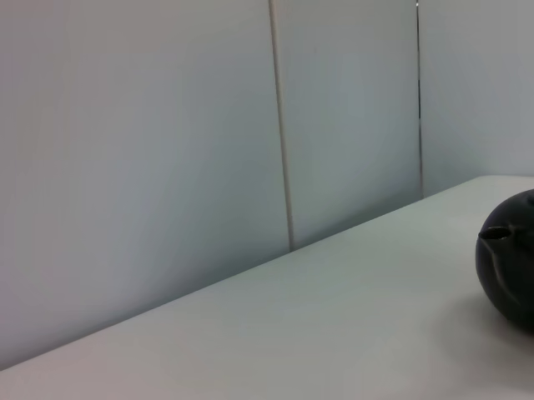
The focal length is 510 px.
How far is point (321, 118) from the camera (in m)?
0.61
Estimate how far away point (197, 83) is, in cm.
46.2
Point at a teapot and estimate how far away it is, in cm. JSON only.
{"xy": [511, 266], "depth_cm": 27.6}
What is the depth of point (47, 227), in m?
0.38
